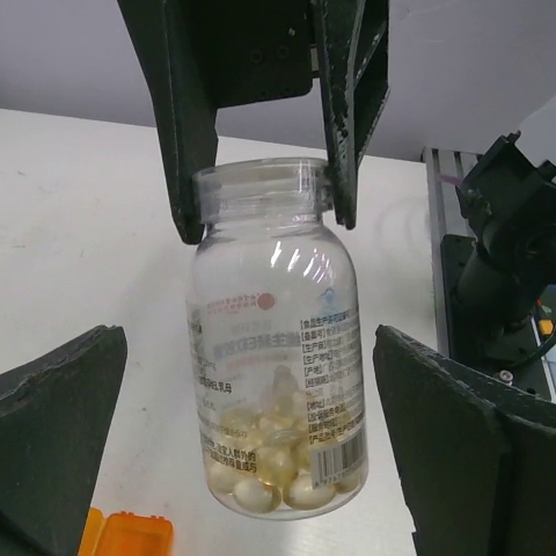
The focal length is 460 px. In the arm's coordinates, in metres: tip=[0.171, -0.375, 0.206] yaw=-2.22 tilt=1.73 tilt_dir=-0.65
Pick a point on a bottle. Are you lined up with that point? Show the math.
Bottle: at (272, 304)
Going straight down, the gripper lands at: (246, 337)
Error right in the picture ~ 0.006 m
Error up in the picture ~ -0.019 m, after correcting for the viewing angle (in raw pixels, the point is above the landing spot)
Picture right, in the arm's axes = (cos(yaw), sin(yaw)) = (cos(-2.22), sin(-2.22)) = (-0.605, -0.797)
Picture up, in the arm's axes = (-sin(yaw), cos(yaw)) = (0.797, -0.605)
Move = error right * picture right + error up * picture up = 0.006 * (-0.605, -0.797) + (-0.019) * (0.797, -0.605) = (-0.019, 0.007) m
New position = tip + move = (0.171, -0.375) + (-0.019, 0.007) = (0.152, -0.368) m
Length of the move = sqrt((-0.019)**2 + 0.007**2) = 0.02025 m
Lined up (within 0.02 m)? 0.02025 >= 0.02, so no
